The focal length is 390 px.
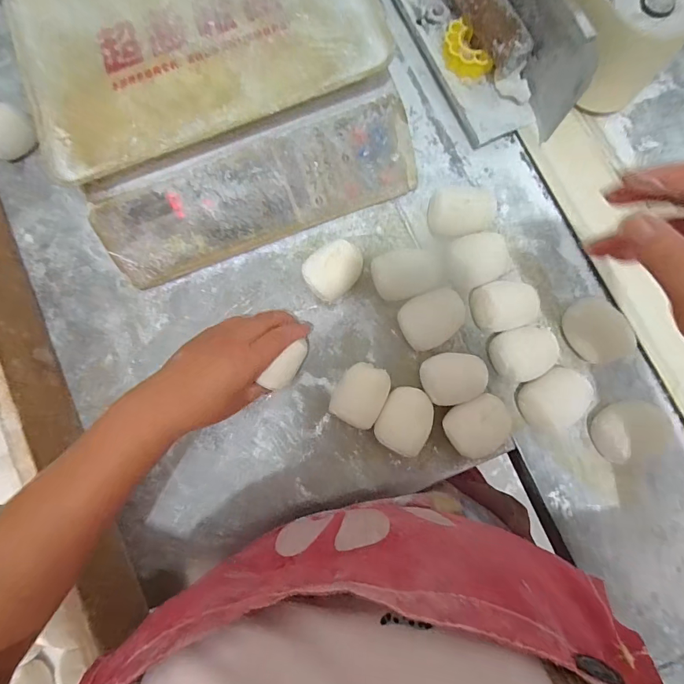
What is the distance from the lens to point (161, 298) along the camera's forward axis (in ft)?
1.450

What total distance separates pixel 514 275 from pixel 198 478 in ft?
1.314

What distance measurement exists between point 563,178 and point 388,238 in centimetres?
20.5

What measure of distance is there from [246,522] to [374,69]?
449mm

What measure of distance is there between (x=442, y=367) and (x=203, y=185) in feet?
0.974

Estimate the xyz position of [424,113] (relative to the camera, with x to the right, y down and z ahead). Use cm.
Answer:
(9.6, -26.6, 45.7)

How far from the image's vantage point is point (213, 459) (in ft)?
1.364

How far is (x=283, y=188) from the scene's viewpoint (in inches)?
15.90

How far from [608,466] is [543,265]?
0.704ft

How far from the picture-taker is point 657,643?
370 millimetres

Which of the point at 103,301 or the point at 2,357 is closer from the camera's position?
the point at 2,357

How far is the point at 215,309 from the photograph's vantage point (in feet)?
1.435

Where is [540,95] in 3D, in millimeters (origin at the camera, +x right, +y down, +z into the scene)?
(212, -264, 419)

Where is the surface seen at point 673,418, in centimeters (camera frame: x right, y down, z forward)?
(33.0, 7.6, 39.2)

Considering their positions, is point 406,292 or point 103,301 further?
point 103,301

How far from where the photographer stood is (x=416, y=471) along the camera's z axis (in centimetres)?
40.3

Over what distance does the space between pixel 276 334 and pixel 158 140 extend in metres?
0.206

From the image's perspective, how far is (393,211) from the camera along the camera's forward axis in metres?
0.439

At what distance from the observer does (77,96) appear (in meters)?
0.376

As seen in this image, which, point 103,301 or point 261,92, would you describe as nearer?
point 261,92

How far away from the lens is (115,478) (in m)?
0.283
